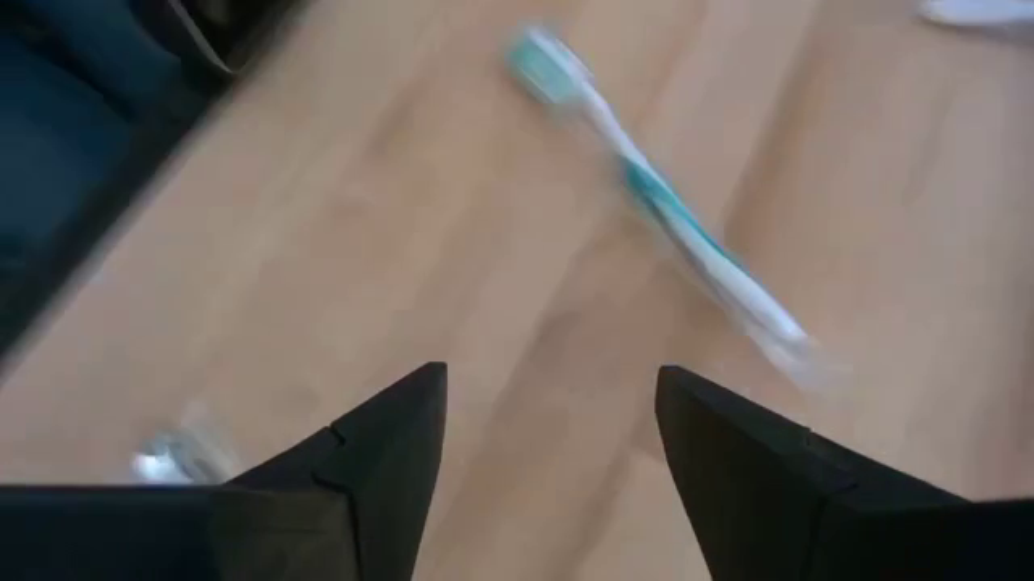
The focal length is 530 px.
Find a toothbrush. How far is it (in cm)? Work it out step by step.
Position in the image: (546, 66)
Opposite edges: (520, 38), (807, 357)
Size in pixels = sqrt((807 - 520)**2 + (357 - 38)**2) = 429 px
Real size ~ 17.2 cm
Depth = focal length * real size / size in pixels = 530 * 17.2 / 429 = 21.2 cm
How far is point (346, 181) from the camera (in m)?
0.197
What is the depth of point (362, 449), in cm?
6.8
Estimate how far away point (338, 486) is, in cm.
5.9
